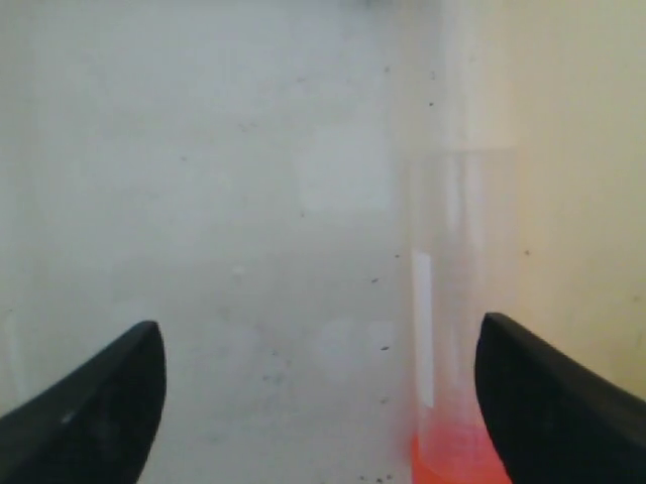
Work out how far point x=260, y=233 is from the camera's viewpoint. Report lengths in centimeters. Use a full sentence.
Relative to the camera, point x=260, y=233 sits at a depth of 14.9 cm.
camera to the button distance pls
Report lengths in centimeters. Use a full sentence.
There isn't a button in this view.
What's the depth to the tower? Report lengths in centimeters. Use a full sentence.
I can't spot any tower.
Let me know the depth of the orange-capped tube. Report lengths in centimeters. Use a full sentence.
The orange-capped tube lies at roughly 15.6 cm from the camera.
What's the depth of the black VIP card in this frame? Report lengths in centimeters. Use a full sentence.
I can't tell, because I don't see any black VIP card.
